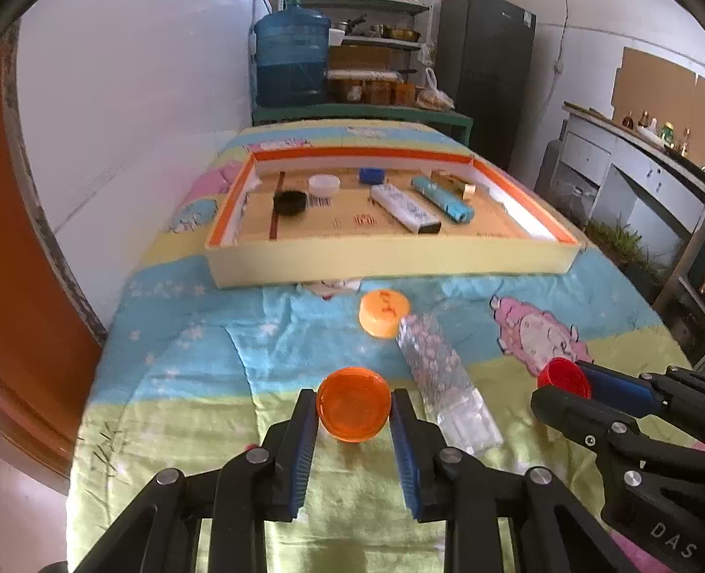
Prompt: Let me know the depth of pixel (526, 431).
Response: about 12.2 cm

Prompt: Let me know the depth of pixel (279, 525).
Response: about 8.9 cm

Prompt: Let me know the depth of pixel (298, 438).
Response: about 8.4 cm

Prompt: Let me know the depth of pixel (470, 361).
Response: about 15.6 cm

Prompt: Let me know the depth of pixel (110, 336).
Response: about 15.7 cm

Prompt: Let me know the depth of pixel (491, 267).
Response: about 21.3 cm

